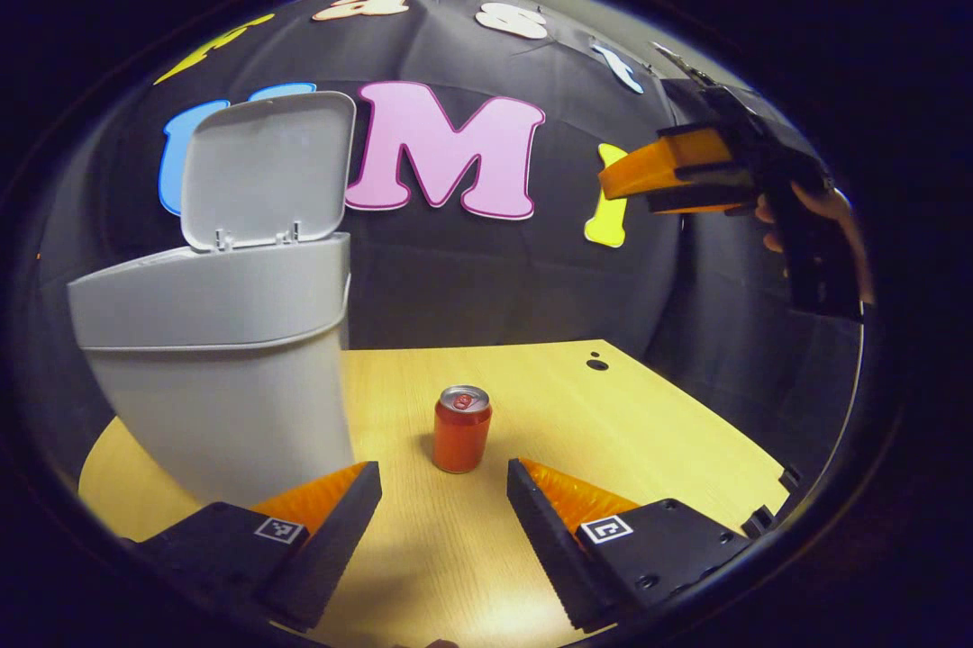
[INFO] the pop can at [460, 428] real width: 5.9 cm
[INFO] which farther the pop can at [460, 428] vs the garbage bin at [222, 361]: the pop can
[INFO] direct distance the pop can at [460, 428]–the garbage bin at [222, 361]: 24.6 cm
